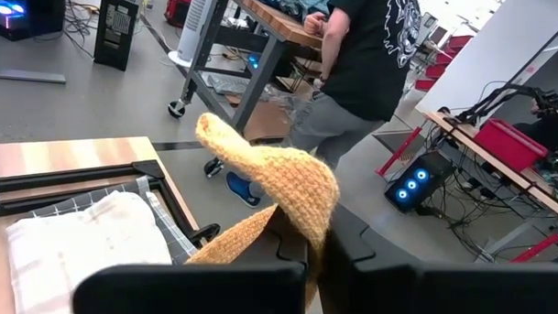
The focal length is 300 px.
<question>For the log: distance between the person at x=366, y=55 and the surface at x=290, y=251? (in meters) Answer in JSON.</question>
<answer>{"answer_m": 1.26}</answer>
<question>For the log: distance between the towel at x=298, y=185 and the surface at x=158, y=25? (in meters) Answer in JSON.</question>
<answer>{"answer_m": 3.69}</answer>
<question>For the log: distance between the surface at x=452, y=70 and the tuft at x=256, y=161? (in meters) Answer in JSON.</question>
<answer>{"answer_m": 5.32}</answer>
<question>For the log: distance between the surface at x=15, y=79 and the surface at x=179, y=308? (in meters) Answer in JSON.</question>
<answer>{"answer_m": 2.27}</answer>
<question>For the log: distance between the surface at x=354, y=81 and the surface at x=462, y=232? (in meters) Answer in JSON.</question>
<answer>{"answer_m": 2.54}</answer>
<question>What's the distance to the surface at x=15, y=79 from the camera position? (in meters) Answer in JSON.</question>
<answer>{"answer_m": 1.66}</answer>
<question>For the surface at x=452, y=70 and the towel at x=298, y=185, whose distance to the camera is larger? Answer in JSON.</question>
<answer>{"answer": "surface at x=452, y=70"}</answer>
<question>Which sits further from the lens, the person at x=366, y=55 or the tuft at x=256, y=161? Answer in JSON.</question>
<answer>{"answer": "person"}</answer>
